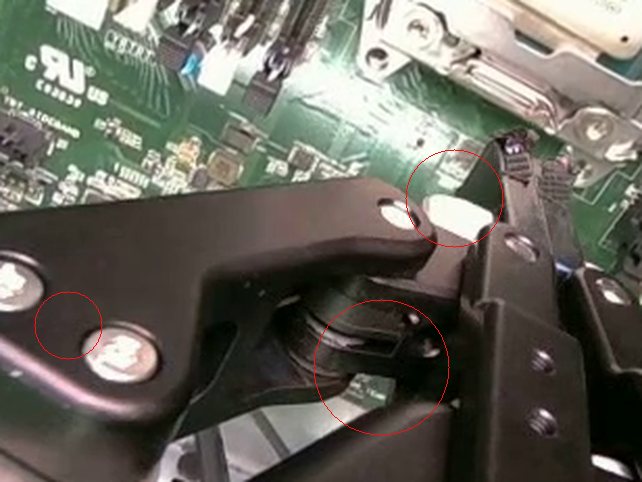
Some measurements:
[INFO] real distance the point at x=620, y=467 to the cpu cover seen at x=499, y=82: 109 mm
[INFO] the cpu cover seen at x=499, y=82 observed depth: 183 mm
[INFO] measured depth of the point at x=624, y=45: 171 mm
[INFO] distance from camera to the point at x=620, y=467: 95 mm
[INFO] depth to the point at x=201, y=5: 183 mm
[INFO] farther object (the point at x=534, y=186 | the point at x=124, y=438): the point at x=534, y=186
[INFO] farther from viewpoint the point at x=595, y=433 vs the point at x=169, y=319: the point at x=595, y=433
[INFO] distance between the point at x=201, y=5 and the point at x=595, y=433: 125 mm
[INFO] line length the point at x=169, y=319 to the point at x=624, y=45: 130 mm
